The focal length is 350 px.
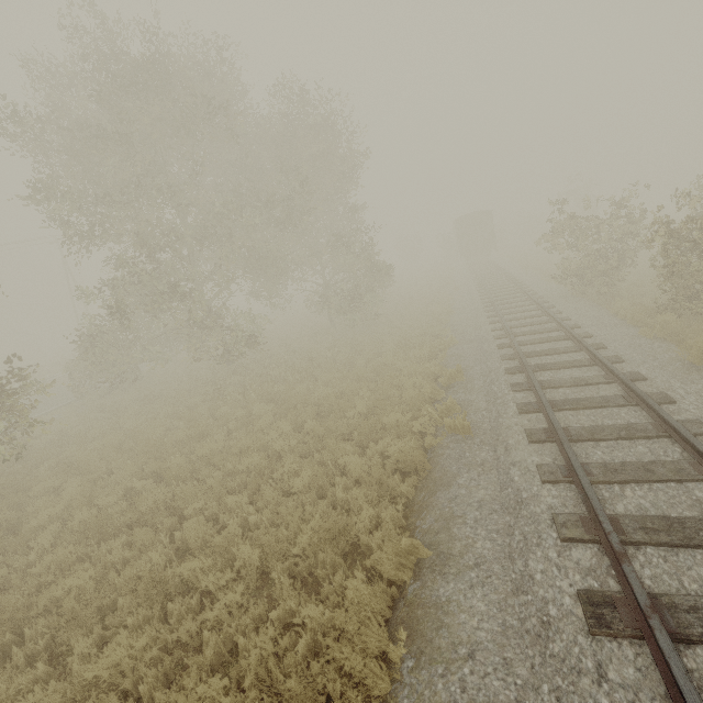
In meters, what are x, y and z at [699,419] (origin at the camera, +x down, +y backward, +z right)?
(1.06, -5.50, 5.44)

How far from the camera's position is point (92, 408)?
16375 mm

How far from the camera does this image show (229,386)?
15.0 m

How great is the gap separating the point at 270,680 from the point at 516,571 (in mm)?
3017

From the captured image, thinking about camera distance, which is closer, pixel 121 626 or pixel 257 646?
pixel 257 646

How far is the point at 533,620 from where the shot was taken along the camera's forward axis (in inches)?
136

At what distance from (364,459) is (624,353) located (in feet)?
22.4

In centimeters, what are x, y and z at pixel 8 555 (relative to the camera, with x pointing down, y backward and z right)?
(415, -716, -700)

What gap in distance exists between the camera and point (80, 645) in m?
4.67

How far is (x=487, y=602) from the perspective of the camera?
378cm

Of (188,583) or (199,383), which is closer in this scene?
(188,583)

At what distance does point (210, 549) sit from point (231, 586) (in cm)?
99

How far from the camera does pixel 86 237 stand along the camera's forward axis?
11.8 metres

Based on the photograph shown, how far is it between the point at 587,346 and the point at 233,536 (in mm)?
8955

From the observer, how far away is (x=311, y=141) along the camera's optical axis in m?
17.6

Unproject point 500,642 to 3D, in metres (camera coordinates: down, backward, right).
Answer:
(2.81, -3.40, 1.44)

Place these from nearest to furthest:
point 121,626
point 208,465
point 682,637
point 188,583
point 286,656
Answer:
point 682,637 → point 286,656 → point 121,626 → point 188,583 → point 208,465

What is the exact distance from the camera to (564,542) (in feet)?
13.4

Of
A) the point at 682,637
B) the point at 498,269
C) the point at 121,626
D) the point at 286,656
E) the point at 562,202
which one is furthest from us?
the point at 498,269

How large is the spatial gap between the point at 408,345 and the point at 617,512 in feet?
36.5

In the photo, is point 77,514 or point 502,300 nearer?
point 77,514

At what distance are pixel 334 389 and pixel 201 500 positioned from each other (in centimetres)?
528

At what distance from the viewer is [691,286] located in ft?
33.8
